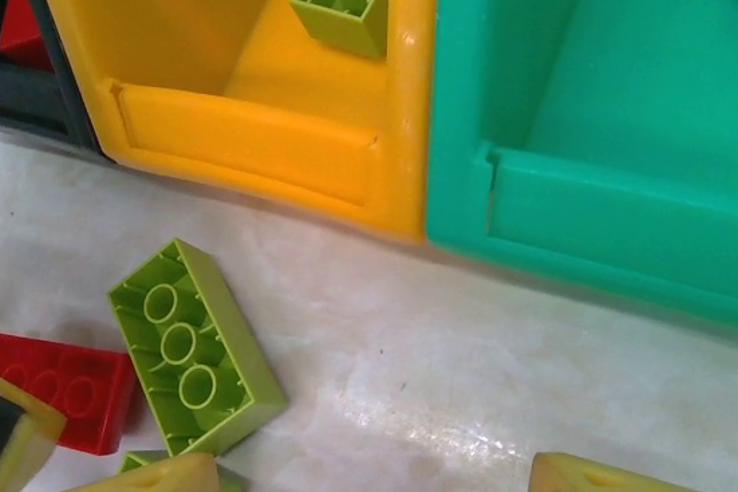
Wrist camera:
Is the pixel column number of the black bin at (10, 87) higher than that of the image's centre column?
no

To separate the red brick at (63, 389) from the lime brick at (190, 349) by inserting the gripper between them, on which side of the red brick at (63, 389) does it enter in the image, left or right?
right

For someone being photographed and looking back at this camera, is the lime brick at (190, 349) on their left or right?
right

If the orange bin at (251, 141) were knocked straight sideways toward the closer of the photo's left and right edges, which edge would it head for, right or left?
left

